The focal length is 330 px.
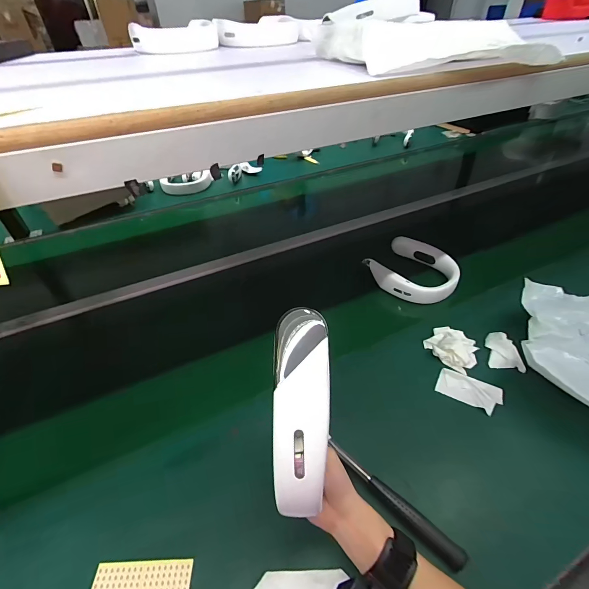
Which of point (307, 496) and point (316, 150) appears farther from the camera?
point (316, 150)

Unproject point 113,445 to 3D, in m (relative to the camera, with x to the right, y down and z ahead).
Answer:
(-0.358, 0.299, 0.648)

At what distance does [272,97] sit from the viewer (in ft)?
1.008

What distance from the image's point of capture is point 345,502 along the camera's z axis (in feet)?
1.214

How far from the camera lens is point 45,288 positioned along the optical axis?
43.26 inches

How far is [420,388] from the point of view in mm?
584

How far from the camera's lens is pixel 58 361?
67.4cm

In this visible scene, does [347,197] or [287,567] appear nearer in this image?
[287,567]

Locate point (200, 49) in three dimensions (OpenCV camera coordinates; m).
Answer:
(-0.212, -0.554, 0.740)

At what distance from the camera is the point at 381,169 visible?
131.9 cm

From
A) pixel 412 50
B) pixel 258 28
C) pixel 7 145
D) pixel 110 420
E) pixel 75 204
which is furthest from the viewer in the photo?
pixel 75 204

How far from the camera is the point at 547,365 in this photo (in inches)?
18.90

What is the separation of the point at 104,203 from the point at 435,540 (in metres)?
1.246

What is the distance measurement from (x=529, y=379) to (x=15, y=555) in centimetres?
78.9

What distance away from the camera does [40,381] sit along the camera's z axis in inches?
24.79

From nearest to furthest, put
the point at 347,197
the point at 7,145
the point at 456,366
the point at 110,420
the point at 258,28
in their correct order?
1. the point at 7,145
2. the point at 456,366
3. the point at 110,420
4. the point at 258,28
5. the point at 347,197

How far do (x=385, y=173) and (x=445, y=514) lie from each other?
1.137 meters

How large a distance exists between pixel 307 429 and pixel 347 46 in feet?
1.546

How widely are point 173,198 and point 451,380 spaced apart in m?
1.116

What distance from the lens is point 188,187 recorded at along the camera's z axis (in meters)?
1.221

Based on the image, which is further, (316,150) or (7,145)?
(316,150)

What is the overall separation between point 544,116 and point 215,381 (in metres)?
1.990

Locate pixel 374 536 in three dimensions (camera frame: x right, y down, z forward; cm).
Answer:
(8.6, 26.1, 35.3)
